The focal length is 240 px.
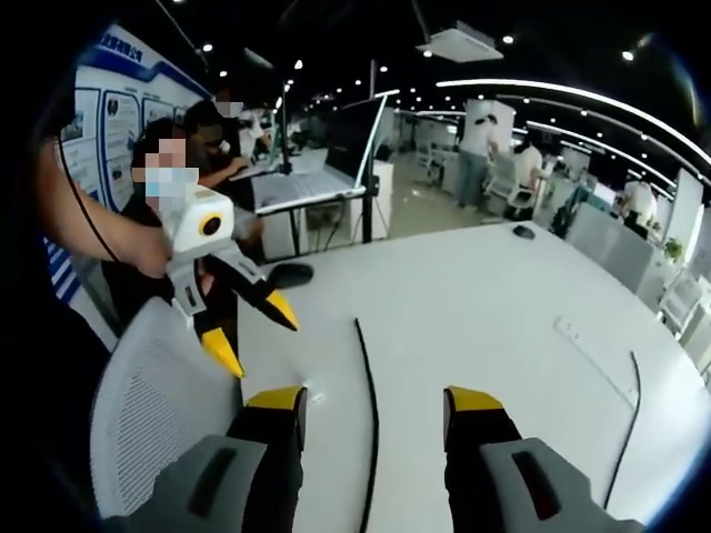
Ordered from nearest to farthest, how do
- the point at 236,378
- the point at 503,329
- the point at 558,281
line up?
1. the point at 236,378
2. the point at 503,329
3. the point at 558,281

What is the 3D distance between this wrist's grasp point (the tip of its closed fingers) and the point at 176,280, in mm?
208

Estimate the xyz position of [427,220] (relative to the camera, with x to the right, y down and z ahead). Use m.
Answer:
(0.762, -0.695, 2.806)

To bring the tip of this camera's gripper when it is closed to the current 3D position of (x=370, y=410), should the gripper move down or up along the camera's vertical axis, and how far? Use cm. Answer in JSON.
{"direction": "down", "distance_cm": 10.9}

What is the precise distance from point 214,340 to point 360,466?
20.6 cm

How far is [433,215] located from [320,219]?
4.821ft

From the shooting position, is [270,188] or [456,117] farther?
[456,117]

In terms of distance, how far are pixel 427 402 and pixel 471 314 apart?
20.6 centimetres

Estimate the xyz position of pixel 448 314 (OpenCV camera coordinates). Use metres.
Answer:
(0.153, 0.072, 0.414)

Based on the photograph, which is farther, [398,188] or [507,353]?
[398,188]

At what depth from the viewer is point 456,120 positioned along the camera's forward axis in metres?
3.943

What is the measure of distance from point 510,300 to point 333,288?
0.384 m

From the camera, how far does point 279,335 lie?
360mm

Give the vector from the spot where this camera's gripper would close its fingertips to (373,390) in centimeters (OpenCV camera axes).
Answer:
(0.6, 9.2, 16.4)

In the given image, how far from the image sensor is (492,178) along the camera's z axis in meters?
2.888

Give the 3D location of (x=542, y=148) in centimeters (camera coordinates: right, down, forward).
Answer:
(259.0, -187.7, 232.3)

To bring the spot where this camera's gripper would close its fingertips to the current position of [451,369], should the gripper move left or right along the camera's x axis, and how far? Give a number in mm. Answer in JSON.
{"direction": "right", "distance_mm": 124}

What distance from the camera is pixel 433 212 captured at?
122.10 inches

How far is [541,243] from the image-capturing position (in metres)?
0.717

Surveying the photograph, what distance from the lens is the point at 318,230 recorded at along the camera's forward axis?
7.732 feet

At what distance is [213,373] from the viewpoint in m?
0.263

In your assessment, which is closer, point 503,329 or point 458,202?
point 503,329

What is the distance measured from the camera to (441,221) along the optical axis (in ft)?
9.145

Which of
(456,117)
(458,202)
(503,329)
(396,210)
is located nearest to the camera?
(503,329)

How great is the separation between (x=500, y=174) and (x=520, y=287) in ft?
10.156

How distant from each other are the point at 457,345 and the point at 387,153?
5.508m

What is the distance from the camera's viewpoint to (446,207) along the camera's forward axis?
3.321m
